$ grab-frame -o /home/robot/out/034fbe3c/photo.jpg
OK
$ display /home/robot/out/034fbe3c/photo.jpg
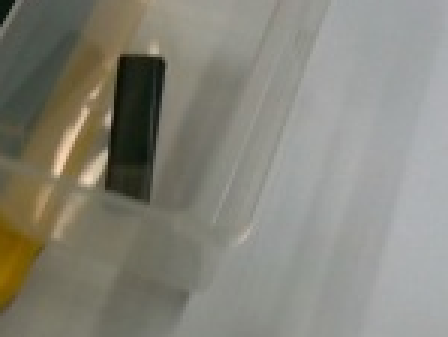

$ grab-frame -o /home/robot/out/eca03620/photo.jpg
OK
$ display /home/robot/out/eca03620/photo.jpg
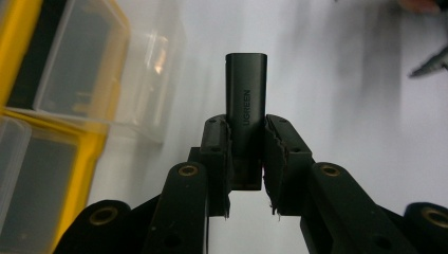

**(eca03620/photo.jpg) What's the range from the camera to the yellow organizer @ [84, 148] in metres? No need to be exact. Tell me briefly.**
I'd estimate 0.22m.

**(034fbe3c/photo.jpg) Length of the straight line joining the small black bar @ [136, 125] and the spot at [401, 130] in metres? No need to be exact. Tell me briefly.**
That's roughly 0.11m.

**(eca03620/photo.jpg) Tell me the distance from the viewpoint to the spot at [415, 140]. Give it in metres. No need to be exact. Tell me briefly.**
The camera is 0.23m from the spot at [415, 140].

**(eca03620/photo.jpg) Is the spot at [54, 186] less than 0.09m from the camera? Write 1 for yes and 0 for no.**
0

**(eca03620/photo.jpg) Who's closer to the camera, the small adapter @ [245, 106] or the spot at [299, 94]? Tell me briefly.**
Pretty sure it's the small adapter @ [245, 106].

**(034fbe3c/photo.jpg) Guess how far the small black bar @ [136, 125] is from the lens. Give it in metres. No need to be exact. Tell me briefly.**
0.24m, roughly.

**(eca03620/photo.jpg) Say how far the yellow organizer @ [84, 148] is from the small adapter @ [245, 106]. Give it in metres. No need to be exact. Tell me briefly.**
About 0.20m, straight-line.

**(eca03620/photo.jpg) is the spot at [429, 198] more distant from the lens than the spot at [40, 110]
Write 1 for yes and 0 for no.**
1

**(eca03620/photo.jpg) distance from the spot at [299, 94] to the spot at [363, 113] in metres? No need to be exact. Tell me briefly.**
My estimate is 0.07m.

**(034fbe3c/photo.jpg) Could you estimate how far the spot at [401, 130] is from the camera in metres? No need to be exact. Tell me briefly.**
Close to 0.27m.

